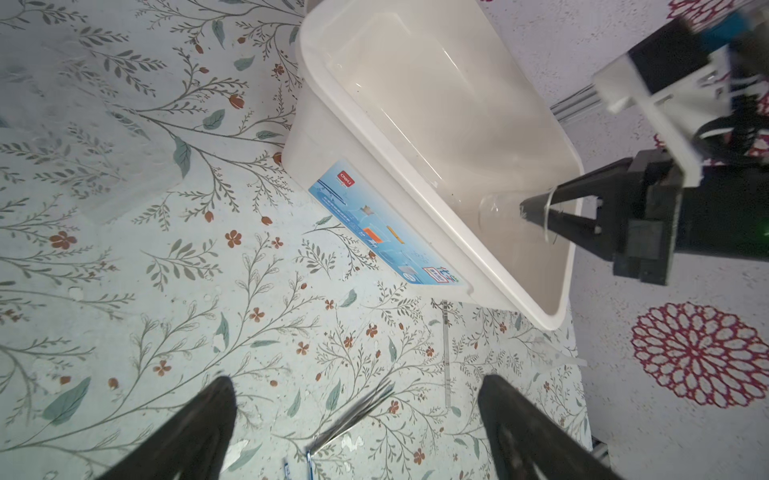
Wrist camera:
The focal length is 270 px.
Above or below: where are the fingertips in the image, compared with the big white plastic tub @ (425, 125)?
below

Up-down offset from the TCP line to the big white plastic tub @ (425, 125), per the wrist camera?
up by 4.8 centimeters

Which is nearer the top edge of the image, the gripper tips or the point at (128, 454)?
the gripper tips

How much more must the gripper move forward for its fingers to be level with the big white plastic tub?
~36.7 centimeters

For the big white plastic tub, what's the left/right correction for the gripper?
right by 10.0 centimeters

